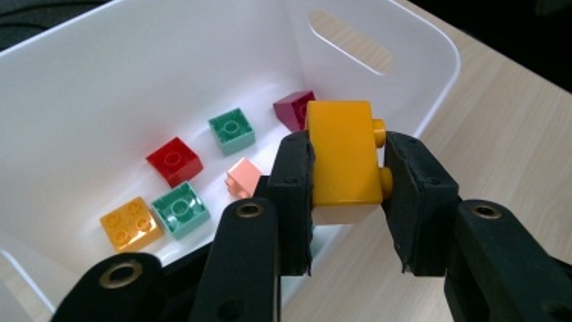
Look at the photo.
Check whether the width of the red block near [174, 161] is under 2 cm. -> No.
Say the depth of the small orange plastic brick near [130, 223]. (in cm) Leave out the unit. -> 24.6
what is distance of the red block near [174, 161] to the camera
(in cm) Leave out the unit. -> 27.9
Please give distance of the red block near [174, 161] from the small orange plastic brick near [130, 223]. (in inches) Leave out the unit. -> 2.3
